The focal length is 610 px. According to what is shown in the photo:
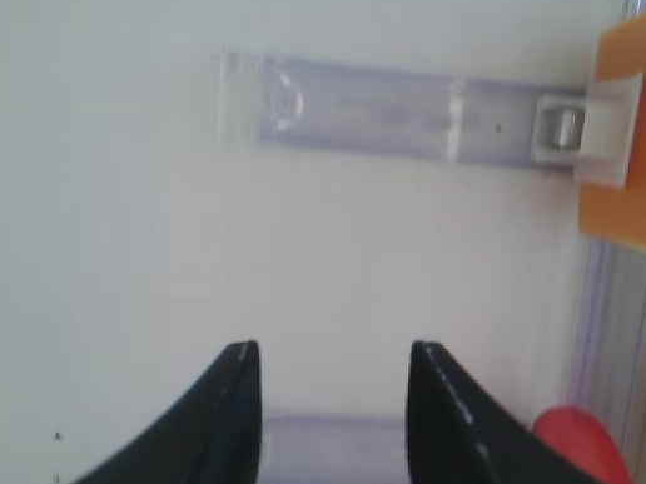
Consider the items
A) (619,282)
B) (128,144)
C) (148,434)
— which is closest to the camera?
(148,434)

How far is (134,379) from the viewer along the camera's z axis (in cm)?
27.3

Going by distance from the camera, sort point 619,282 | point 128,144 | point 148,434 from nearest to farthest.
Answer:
point 148,434 < point 128,144 < point 619,282

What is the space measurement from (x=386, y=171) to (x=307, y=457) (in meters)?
0.135

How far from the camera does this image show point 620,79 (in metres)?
0.228

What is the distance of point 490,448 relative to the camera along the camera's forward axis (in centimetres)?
8.0

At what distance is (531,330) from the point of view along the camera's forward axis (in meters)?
0.281

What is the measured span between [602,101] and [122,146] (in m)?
0.189

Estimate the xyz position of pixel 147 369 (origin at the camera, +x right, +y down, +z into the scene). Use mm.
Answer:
(-77, 56, 272)

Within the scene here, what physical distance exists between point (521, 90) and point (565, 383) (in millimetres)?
136

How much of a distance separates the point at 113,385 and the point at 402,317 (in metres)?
0.131

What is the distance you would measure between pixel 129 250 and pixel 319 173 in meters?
0.088

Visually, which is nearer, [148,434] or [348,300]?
[148,434]

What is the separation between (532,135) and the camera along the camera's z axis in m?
0.265

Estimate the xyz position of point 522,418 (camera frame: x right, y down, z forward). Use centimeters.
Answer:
(9.3, 8.2, 28.8)

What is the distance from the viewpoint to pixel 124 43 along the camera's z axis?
24.8 centimetres

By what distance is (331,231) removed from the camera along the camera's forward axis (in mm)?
268

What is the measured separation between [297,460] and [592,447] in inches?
4.99

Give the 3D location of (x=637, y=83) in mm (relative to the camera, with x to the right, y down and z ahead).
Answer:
(110, -56, 213)

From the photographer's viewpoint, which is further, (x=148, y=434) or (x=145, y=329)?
(x=145, y=329)

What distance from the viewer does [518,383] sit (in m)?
0.285

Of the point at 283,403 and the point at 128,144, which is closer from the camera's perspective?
the point at 128,144

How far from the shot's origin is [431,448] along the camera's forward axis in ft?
0.328
